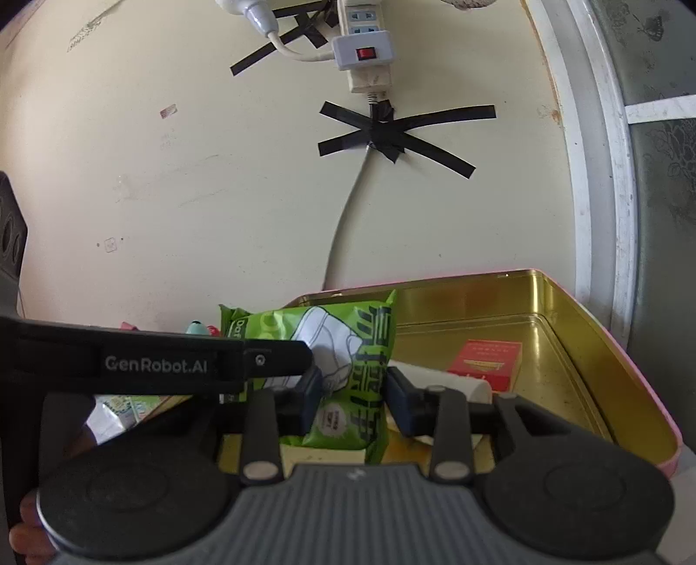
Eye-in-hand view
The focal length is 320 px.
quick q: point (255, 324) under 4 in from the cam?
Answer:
no
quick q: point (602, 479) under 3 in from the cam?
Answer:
yes
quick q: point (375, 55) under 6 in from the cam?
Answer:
no
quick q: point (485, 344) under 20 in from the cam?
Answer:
yes
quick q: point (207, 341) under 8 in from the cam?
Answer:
yes
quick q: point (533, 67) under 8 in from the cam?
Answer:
no
